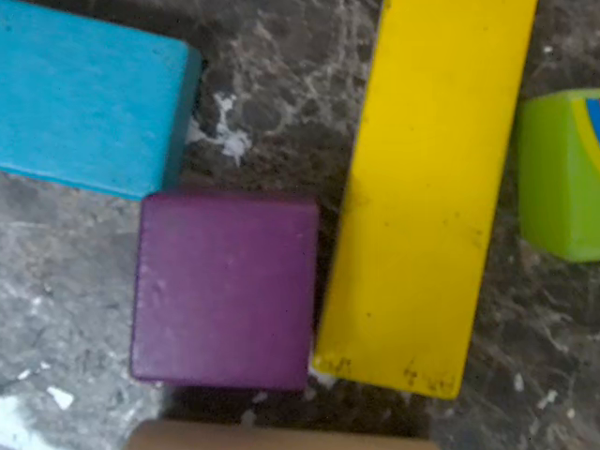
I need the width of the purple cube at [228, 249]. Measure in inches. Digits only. 1.1
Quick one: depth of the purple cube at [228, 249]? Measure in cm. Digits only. 10.5
